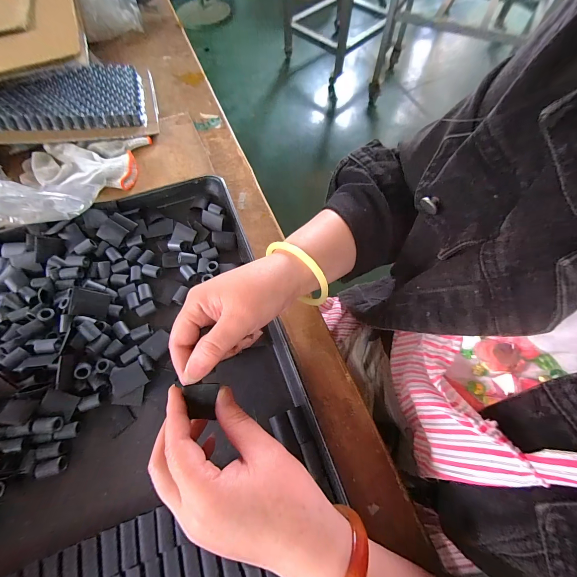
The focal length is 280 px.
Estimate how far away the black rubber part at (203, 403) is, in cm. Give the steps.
Edge pixels: (181, 391), (219, 391)
Real size ≈ 2.8 cm
Apparent size = 219 - 181 = 38 px
Distance = focal length · real size / apparent size = 280 · 2.8 / 38 = 20.6 cm
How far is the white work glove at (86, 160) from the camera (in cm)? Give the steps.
Edge pixels: (19, 177), (137, 168)
Real size ≈ 17.6 cm
Apparent size = √((137 - 19)² + (177 - 168)²) = 118 px
Distance = focal length · real size / apparent size = 280 · 17.6 / 118 = 41.8 cm
